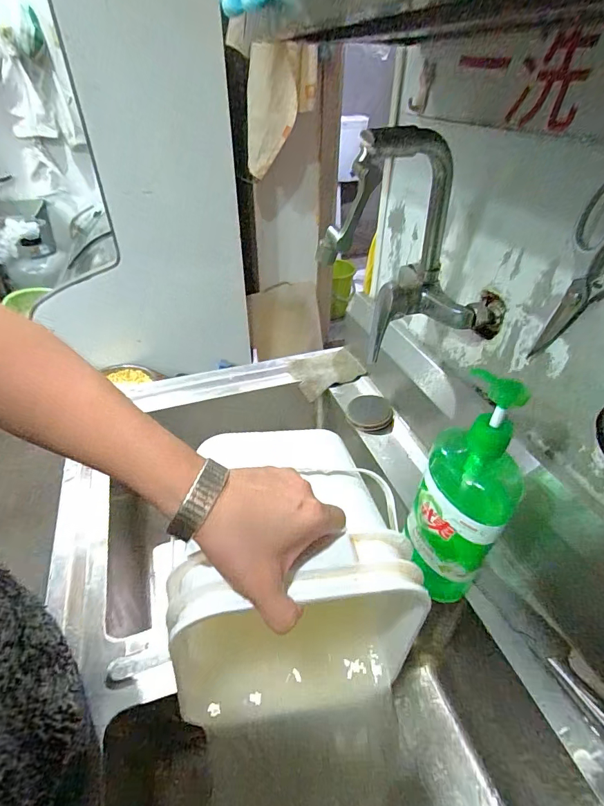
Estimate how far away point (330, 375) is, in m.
0.843
